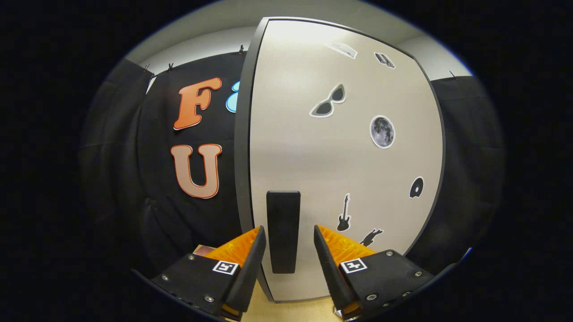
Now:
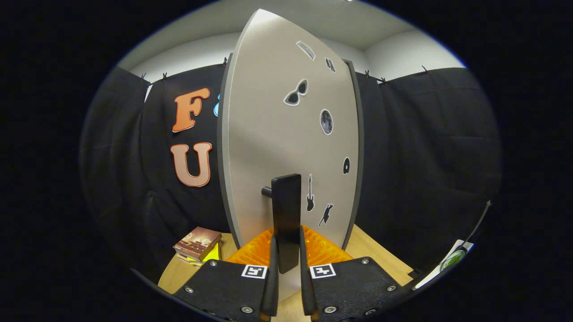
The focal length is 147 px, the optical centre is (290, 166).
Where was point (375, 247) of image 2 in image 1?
hidden
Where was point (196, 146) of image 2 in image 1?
[202, 149]
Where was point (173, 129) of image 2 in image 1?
[175, 127]
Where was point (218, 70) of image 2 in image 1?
[232, 58]
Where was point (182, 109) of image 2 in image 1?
[187, 102]
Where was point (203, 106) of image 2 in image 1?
[212, 98]
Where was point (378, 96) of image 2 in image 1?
hidden
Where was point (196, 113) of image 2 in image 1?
[203, 107]
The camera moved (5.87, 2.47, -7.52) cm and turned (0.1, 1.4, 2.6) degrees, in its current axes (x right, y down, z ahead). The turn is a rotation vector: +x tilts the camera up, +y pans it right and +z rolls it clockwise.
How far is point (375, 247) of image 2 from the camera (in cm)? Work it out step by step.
In image 1: hidden, so can't triangulate
Estimated depth ≈ 57.7 cm
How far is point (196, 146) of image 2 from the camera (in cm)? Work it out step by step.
In image 1: (202, 149)
Lens distortion: too large to triangulate
Estimated depth ≈ 64.4 cm
